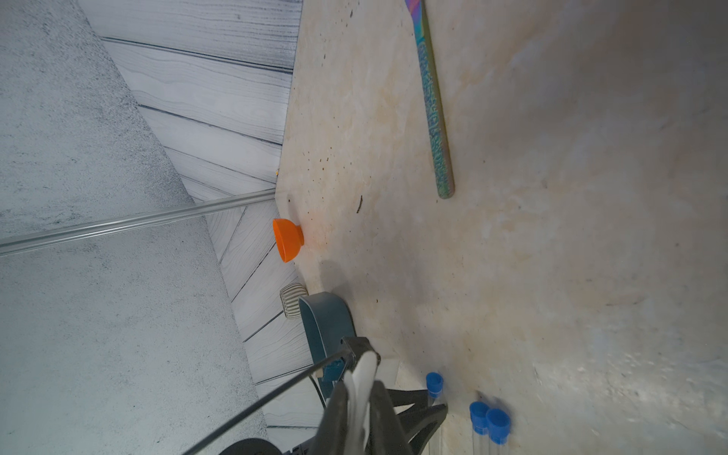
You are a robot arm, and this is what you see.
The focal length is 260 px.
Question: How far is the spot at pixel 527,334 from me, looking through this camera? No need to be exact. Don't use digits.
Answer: Sixteen centimetres.

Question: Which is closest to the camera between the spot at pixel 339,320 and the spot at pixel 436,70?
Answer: The spot at pixel 436,70.

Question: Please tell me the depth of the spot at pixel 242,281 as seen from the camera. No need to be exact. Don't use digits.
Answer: Eighty centimetres.

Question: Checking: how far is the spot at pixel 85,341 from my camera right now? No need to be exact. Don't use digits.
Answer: Sixty-three centimetres.

